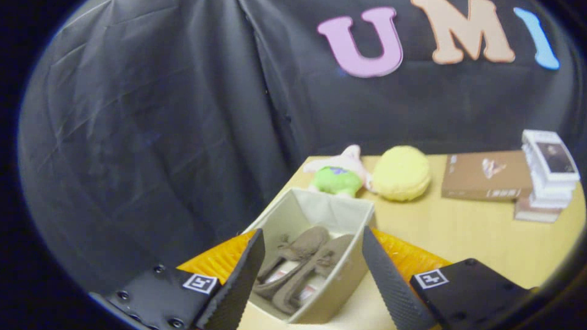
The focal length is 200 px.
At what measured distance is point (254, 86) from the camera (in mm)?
800

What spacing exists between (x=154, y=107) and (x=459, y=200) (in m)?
1.02

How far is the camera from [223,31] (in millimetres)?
670

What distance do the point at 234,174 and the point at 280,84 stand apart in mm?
493

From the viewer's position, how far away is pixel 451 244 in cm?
29.6

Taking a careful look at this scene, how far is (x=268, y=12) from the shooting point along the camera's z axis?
0.66m

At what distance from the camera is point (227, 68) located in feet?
2.43

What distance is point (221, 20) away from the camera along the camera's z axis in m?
0.64

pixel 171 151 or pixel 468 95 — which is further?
pixel 171 151

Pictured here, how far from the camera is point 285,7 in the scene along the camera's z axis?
60.8cm

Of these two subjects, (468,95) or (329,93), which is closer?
(468,95)

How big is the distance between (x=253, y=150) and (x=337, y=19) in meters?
0.73

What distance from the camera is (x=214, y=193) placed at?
0.78 m

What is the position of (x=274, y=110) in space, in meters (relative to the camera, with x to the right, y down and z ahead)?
(-0.091, -0.290, 0.905)

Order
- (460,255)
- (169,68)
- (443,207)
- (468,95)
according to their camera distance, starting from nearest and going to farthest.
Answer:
(460,255)
(443,207)
(468,95)
(169,68)

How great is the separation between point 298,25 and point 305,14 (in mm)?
72

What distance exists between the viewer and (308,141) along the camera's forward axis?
0.94 metres

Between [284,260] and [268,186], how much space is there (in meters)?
0.57

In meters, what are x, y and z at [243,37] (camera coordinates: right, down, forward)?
(-0.242, -0.641, 0.699)

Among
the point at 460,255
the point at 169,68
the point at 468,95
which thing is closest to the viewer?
the point at 460,255

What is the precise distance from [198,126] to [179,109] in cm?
11.2

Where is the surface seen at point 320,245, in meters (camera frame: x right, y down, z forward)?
(0.053, 0.196, 0.389)

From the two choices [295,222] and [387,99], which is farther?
[387,99]
